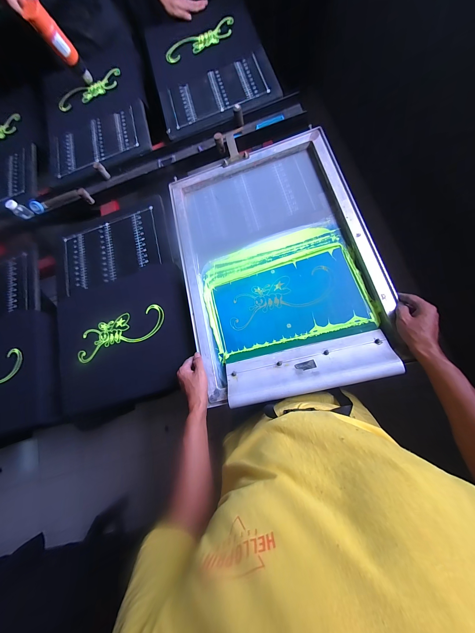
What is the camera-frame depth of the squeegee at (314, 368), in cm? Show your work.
Edge pixels: (228, 387), (395, 351)
True span parallel to the image plane ≈ 36.5 cm
Span in pixels = sqrt((395 - 228)^2 + (387 - 351)^2) = 171 px
Focal length ≈ 230 px
Depth = focal length * true span / span in pixels = 230 * 36.5 / 171 = 49.1 cm
